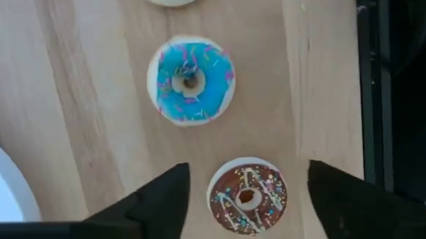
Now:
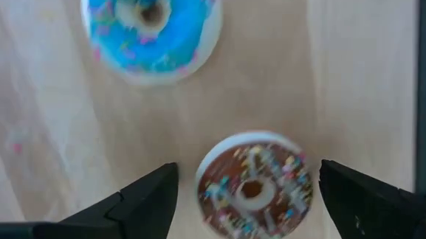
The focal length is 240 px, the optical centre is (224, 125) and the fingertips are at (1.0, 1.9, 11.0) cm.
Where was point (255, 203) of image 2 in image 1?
[249, 205]
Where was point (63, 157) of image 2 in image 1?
[120, 169]
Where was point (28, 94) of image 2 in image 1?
[102, 129]
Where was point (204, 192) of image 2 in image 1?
[214, 197]
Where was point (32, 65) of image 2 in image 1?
[107, 109]
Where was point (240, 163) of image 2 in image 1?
[239, 178]
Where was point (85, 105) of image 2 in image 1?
[139, 135]
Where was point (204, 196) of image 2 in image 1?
[214, 200]
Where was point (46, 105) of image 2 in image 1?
[113, 135]
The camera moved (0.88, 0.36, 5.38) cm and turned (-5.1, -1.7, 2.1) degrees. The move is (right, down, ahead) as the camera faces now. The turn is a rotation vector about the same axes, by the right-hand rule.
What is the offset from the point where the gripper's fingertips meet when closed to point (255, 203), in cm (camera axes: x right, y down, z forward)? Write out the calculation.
Match in image 1: (249, 205)
Lens distortion: small
Corrected for the turn = (249, 205) rotated by (5.1, 1.7, -2.1) degrees = (258, 181)
Disparity in y = 181 - 203 = -22 px
Pixels from centre = 181 - 125 = 56 px
Depth = (focal length * move down - pixels from centre * move ahead) / disparity = (240 * 0.36 - 56 * 5.38) / (-22) = (86.4 - 301.28) / (-22) = -214.88 / (-22) = 9.8 cm
Right of the camera = (x - centre x) * depth / focal length = (255 - 224) * 9.8 / 240 = 1.3 cm
Down from the camera = (y - centre y) * depth / focal length = (203 - 125) * 9.8 / 240 = 3.2 cm
Offset = (right, down, depth) - fingertips = (1.3, 3.2, 9.8) - (1.0, 1.9, 11.0) = (0.3, 1.3, -1.2) cm
Would closing now pinch that exact spot? yes
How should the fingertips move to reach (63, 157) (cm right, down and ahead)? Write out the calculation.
Match in image 1: (120, 169)
Lens distortion: small
Corrected for the turn = (120, 169) rotated by (5.1, 1.7, -2.1) degrees = (131, 150)
Disparity in x = 131 - 63 = 68 px
Pixels from centre = 131 - 224 = -93 px
Depth = (focal length * move right - pixels from centre * move ahead) / disparity = (240 * 0.88 - (-93) * 5.38) / 68 = (211.2 - (-500.34)) / 68 = 711.54 / 68 = 10.5 cm
Right of the camera ~ -7.2 cm
Down from the camera ~ 1.4 cm
Offset = (right, down, depth) - fingertips = (-7.2, 1.4, 10.5) - (1.0, 1.9, 11.0) = (-8.2, -0.5, -0.5) cm
Would closing now pinch that exact spot? no
